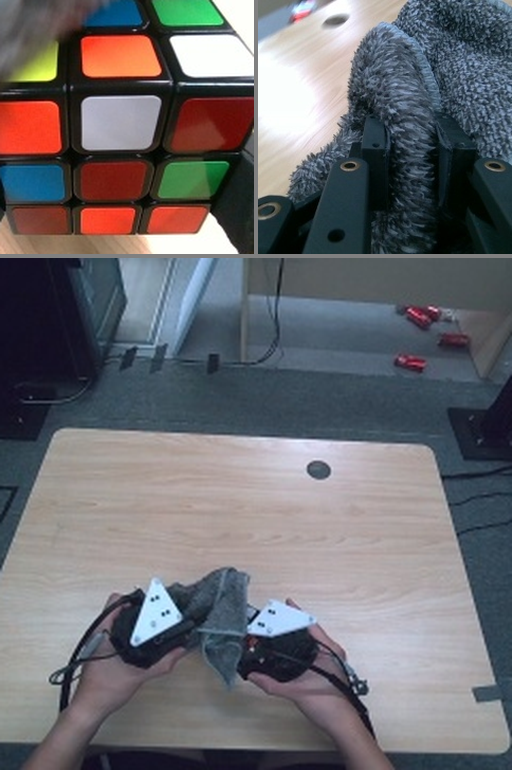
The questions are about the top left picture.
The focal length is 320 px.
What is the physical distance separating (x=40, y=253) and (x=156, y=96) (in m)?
0.096

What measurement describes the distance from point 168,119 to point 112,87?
1.5cm

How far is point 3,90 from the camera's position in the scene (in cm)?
6.1

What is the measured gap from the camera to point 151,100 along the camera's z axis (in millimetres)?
66

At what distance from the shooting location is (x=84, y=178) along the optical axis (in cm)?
8.0

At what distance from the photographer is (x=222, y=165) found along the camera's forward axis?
0.082 meters

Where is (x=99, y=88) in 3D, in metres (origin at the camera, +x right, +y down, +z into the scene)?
(-0.006, -0.008, 0.063)

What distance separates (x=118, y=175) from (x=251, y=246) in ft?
0.112

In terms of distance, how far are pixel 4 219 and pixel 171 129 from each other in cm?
9.5

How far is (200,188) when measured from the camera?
0.286 ft

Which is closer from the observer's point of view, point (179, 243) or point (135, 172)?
point (135, 172)

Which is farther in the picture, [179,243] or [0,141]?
[179,243]

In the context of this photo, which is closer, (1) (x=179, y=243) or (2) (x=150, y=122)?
(2) (x=150, y=122)

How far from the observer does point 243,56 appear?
0.072 m

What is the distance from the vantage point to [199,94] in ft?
0.218

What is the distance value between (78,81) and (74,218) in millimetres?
45

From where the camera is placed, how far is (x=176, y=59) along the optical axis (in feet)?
0.229

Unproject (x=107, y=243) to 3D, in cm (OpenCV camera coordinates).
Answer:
(-0.9, 4.9, 13.7)

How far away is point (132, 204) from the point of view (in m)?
0.089

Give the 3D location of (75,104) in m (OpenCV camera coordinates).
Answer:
(-0.011, -0.005, 0.065)
